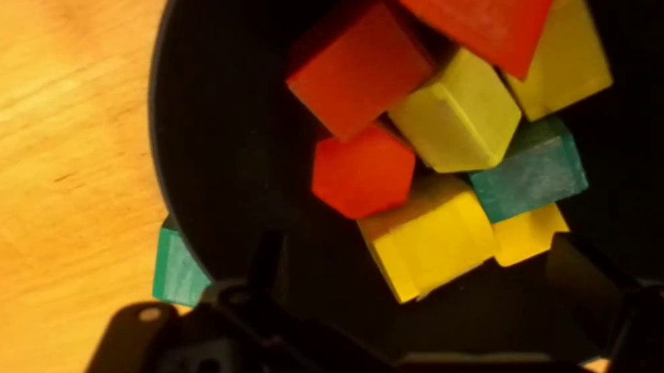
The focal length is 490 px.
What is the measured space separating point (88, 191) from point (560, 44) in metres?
0.201

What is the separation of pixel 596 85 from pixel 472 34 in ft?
0.213

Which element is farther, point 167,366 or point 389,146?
point 389,146

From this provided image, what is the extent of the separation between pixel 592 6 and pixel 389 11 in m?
0.073

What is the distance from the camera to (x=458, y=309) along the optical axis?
0.624ft

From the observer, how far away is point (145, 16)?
0.184 m

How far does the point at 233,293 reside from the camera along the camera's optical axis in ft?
0.371

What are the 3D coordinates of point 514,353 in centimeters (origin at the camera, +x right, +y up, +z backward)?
(6.4, -5.9, -16.8)

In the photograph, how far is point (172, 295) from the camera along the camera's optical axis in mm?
212

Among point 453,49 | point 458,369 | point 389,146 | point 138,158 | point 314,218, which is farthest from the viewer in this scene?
point 138,158

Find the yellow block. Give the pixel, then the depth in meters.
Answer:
(436, 242), 0.170 meters

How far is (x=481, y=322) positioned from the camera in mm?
182

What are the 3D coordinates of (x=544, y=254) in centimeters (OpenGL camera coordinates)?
(8.2, -2.6, -18.6)

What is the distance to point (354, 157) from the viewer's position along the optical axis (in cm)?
16.7

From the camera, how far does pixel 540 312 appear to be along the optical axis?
6.77 inches

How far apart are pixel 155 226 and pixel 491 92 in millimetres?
161

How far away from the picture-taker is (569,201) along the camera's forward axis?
178 millimetres

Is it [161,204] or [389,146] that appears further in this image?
[161,204]
